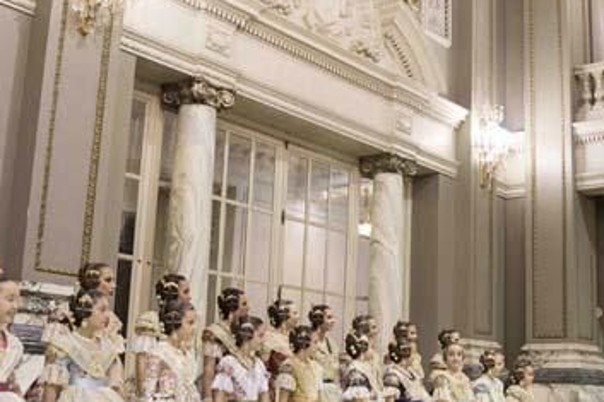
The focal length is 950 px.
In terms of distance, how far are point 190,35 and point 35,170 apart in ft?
6.44

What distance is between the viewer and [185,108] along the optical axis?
7.64 meters

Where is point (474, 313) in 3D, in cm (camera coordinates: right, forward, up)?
(186, 1011, -121)

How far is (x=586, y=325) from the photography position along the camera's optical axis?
421 inches

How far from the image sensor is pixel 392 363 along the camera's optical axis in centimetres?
657

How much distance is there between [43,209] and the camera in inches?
242

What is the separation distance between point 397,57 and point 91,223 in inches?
182

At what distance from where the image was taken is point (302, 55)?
8.63m

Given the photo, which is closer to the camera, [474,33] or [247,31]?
[247,31]

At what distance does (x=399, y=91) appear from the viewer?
9.64 m

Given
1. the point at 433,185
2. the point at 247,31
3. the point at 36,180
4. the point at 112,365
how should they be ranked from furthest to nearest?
the point at 433,185
the point at 247,31
the point at 36,180
the point at 112,365

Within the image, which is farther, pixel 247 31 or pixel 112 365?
pixel 247 31

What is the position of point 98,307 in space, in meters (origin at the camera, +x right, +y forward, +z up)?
(-0.93, 4.44, -0.49)

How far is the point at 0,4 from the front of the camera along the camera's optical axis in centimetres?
637

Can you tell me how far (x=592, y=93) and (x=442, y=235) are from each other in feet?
9.36

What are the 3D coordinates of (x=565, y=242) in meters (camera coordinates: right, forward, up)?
(3.02, 10.66, -0.47)

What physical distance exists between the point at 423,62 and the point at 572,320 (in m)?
3.35

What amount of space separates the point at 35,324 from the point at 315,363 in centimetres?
173

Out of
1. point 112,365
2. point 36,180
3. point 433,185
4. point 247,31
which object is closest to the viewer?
point 112,365

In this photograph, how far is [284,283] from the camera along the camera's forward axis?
8761 mm

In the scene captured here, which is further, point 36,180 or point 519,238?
point 519,238

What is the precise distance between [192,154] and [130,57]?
3.05 feet

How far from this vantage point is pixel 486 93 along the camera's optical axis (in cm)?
1091
